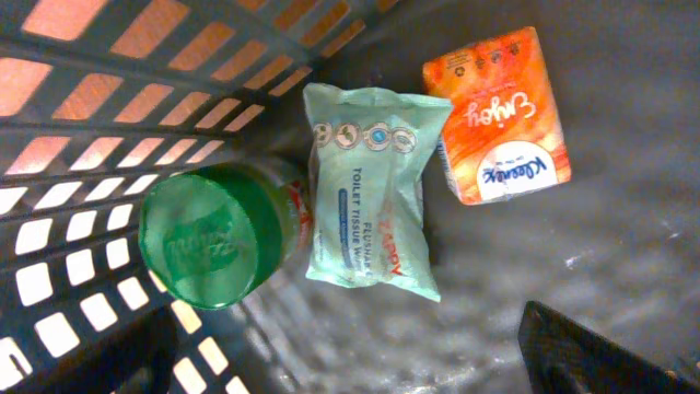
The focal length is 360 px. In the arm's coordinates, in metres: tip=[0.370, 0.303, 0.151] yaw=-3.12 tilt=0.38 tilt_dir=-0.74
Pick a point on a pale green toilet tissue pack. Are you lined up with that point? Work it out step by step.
Pale green toilet tissue pack: at (377, 126)
Spot straight below the gripper: (404, 221)
Offset right in the image ≈ -0.014 m
Offset up in the image ≈ 0.052 m
Image right, in the arm's axes = (cos(yaw), sin(yaw)) = (cos(-3.12), sin(-3.12)) = (-1.000, -0.022)
Image up, in the arm's axes = (-sin(yaw), cos(yaw)) = (0.022, -1.000)
Move = offset right × image right + offset up × image up = -0.014 × (-1.000, -0.022) + 0.052 × (0.022, -1.000) = (0.015, -0.052) m
Goal = tip + move = (0.370, 0.303) + (0.015, -0.052) = (0.385, 0.251) m
Distance to move = √(0.015² + (-0.052)²) = 0.054 m
Lined up (within 0.02 m)? 0.054 ≥ 0.02, so no
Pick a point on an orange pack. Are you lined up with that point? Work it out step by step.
Orange pack: at (504, 154)
Spot straight below the gripper: (404, 221)
Offset right in the image ≈ 0.050 m
Offset up in the image ≈ 0.039 m
Image right, in the arm's axes = (cos(yaw), sin(yaw)) = (cos(-3.12), sin(-3.12)) = (-1.000, -0.022)
Image up, in the arm's axes = (-sin(yaw), cos(yaw)) = (0.022, -1.000)
Move = offset right × image right + offset up × image up = 0.050 × (-1.000, -0.022) + 0.039 × (0.022, -1.000) = (-0.049, -0.040) m
Goal = tip + move = (0.370, 0.303) + (-0.049, -0.040) = (0.321, 0.263) m
Distance to move = √((-0.049)² + (-0.040)²) = 0.063 m
Lined up (within 0.02 m)? 0.063 ≥ 0.02, so no
